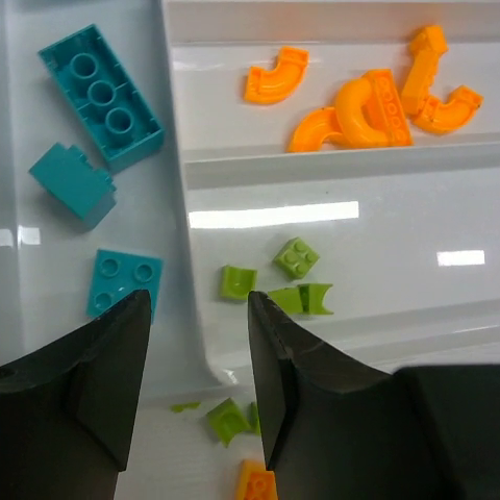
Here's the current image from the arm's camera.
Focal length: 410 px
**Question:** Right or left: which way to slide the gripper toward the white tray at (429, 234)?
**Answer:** right

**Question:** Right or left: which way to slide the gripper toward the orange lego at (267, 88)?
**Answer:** right

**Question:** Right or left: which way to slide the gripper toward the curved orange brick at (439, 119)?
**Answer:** right

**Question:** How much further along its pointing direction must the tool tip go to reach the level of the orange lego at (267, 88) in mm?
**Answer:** 129 millimeters

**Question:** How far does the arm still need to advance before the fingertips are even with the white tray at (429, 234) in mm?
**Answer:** 76 millimeters

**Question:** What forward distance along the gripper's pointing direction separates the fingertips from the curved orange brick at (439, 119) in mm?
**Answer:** 128 millimeters

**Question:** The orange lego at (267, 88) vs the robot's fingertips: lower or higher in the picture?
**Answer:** higher

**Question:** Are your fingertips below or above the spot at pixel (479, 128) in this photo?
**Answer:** below

